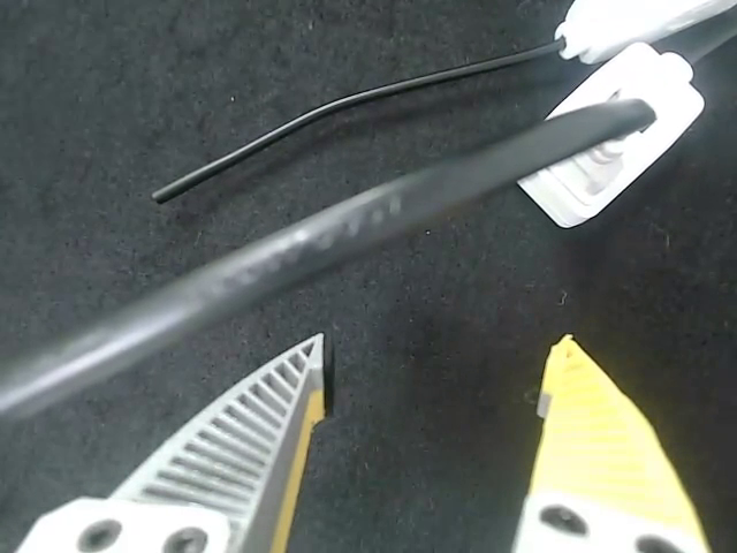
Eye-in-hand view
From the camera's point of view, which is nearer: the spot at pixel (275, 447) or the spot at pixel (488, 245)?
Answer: spot at pixel (275, 447)
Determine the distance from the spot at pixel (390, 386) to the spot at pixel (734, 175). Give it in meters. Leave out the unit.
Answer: 0.12
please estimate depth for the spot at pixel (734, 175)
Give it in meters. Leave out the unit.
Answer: 0.16
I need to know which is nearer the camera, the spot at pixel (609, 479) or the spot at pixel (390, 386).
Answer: spot at pixel (609, 479)
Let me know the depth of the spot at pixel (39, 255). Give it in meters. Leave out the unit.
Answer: 0.17
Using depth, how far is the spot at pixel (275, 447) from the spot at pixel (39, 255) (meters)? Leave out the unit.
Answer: 0.12
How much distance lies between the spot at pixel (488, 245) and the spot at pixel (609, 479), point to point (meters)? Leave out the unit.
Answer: 0.09
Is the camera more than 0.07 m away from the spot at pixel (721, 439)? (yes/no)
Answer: Yes.
